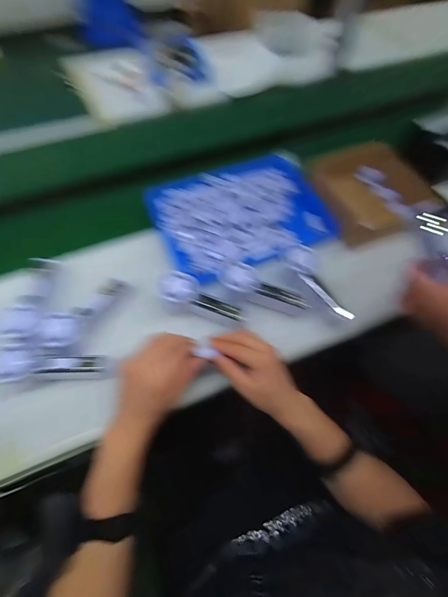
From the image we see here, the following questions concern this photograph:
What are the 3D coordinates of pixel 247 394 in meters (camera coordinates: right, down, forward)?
(0.033, 0.135, 0.391)

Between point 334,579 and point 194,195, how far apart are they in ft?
2.04

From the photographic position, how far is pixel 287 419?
380 mm

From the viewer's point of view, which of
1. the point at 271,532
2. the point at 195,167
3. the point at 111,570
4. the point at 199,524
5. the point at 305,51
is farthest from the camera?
the point at 305,51

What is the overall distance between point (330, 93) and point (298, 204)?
514 millimetres

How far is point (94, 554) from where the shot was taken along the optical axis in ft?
1.15

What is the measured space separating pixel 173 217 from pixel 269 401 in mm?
381

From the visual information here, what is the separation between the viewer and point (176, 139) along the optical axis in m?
0.75

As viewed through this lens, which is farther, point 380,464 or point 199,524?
point 199,524

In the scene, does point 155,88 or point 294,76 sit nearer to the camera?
point 155,88

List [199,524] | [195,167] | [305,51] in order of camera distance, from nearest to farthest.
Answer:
[199,524]
[195,167]
[305,51]

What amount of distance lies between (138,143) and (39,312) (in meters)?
0.56

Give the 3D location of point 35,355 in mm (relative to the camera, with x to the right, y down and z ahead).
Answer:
(-271, 83, 401)

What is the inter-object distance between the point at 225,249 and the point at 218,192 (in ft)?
0.47

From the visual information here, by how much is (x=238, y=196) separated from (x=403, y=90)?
66.7cm

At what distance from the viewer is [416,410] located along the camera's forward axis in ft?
1.44

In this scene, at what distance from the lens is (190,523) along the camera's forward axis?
1.668 feet

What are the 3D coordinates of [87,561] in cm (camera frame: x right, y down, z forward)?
(-16.9, 32.6, 34.5)

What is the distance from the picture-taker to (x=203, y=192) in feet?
1.95

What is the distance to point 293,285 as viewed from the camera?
0.47m

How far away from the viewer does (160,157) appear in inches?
30.38

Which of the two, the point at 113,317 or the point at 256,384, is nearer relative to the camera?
the point at 256,384

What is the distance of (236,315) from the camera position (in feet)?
1.47
